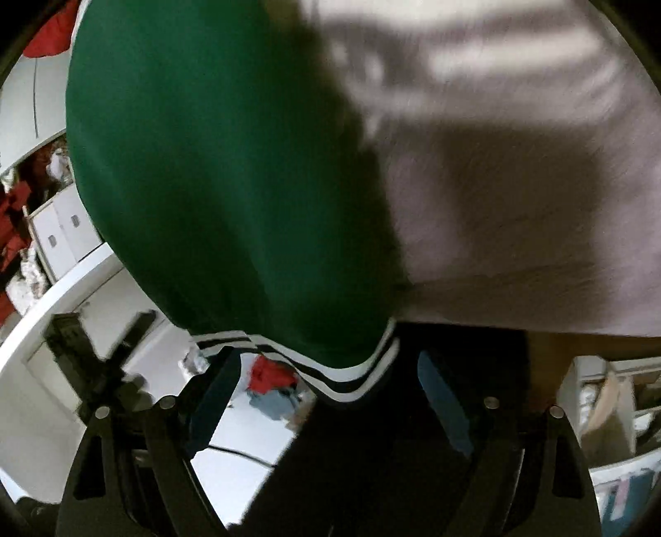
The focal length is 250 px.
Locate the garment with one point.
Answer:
[223,174]

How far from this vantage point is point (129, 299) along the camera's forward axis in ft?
6.854
